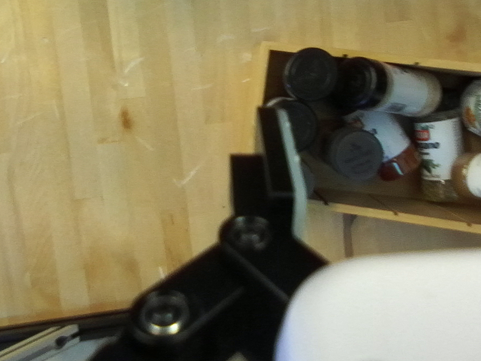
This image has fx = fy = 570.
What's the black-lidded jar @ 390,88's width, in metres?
0.042 metres
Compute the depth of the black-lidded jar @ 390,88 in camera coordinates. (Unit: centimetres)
48.0 centimetres
